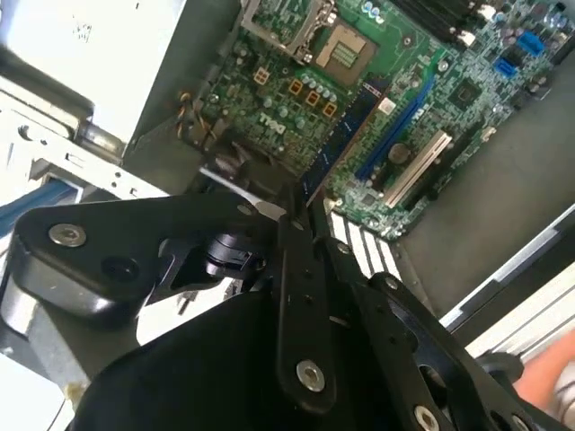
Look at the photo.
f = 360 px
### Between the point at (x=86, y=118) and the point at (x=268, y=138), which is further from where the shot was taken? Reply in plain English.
For the point at (x=268, y=138) versus the point at (x=86, y=118), the deeper object is the point at (x=268, y=138).

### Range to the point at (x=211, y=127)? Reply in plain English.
The estimated depth of the point at (x=211, y=127) from the camera is 12 inches.

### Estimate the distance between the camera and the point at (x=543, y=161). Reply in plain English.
The scene depth at the point at (x=543, y=161) is 11 inches.

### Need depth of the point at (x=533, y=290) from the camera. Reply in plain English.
The distance from the camera to the point at (x=533, y=290) is 9 inches.

